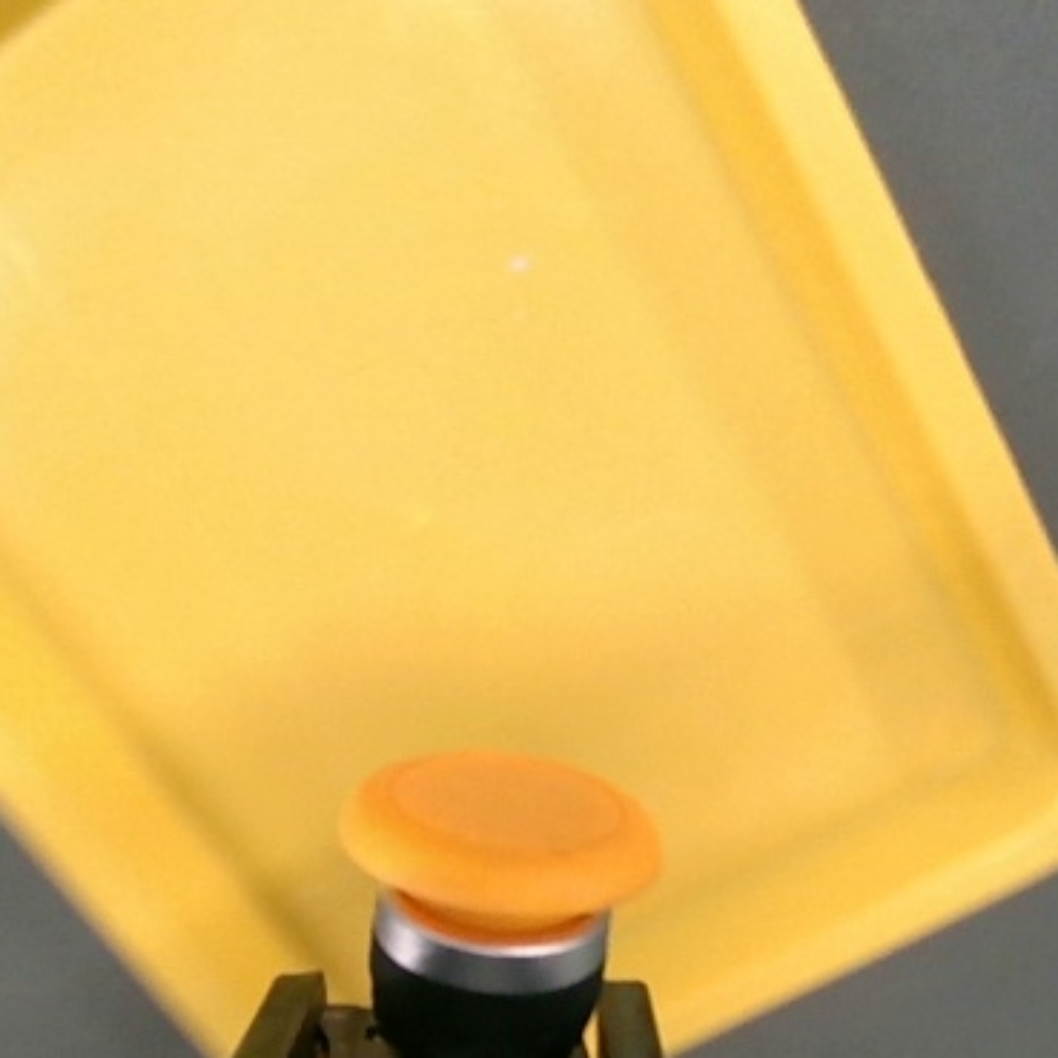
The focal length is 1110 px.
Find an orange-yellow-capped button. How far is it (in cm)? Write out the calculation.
Pixel: (511, 844)
Edge pixels: (345, 844), (658, 844)
Size in the image = 658 - 345 = 313 px
True size ≈ 3.8 cm
Distance = focal length × true size / size in the image = 1110 × 3.8 / 313 = 13.5 cm
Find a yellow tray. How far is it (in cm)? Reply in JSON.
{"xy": [268, 385], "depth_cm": 28.2}
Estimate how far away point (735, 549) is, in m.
0.295
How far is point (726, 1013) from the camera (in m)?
0.312
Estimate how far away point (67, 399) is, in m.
0.284
